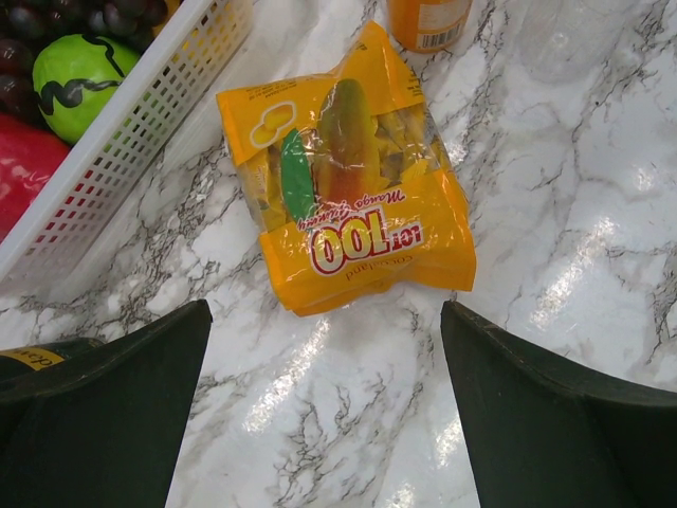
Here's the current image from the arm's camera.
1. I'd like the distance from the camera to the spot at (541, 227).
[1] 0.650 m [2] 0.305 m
[2] 0.305 m
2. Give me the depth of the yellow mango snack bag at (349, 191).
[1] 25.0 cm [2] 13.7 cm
[1] 25.0 cm
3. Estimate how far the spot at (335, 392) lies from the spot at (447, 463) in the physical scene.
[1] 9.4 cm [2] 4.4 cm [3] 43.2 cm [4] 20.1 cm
[1] 9.4 cm
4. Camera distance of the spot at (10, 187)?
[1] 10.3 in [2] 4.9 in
[1] 10.3 in
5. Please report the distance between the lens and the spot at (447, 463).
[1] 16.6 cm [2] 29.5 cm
[2] 29.5 cm
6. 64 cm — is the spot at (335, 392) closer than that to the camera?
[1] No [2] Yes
[2] Yes
